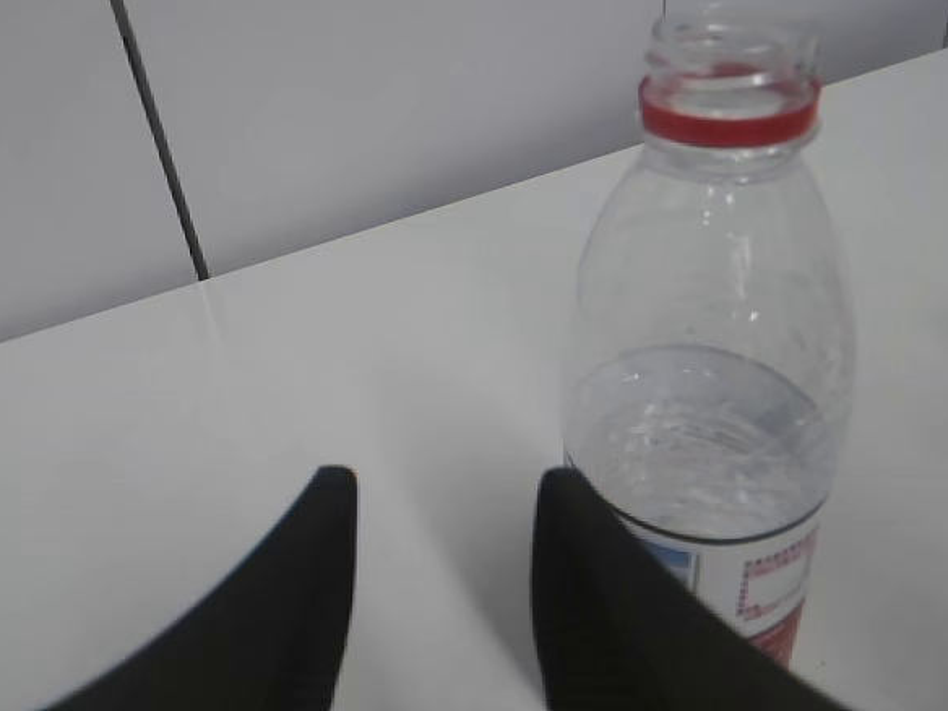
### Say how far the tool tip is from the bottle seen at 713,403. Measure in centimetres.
It's 7 cm.

